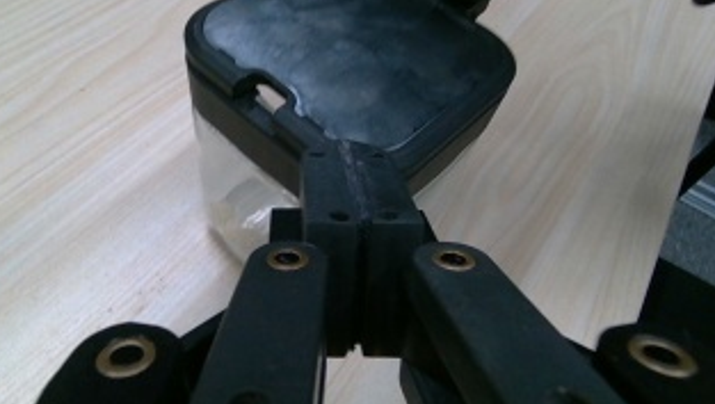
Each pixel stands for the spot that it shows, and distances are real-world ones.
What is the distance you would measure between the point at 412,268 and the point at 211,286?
0.12 meters

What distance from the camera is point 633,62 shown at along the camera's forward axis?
30.7 cm

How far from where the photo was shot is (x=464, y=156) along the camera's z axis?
0.24 meters

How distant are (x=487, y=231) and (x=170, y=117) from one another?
0.493ft

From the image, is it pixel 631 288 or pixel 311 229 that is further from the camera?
pixel 631 288

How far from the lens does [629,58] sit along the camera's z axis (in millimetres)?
308

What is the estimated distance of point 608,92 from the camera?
11.22 inches

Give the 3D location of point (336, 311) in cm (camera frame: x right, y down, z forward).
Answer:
(-0.4, 1.8, 8.2)

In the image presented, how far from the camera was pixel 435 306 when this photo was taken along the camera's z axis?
68mm

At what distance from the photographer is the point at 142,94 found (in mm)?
227

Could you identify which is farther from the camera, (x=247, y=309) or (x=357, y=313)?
(x=357, y=313)

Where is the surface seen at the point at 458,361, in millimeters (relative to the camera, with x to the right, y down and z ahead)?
(12, 19, 62)

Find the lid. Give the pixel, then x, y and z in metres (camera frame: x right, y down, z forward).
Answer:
(350, 49), at (-0.002, -0.040, 0.127)

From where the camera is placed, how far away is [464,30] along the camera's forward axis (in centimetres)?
14.0

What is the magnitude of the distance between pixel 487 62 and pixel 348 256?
7.8cm

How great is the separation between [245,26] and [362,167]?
0.175ft

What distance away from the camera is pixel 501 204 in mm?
225

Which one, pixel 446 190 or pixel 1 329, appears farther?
pixel 446 190
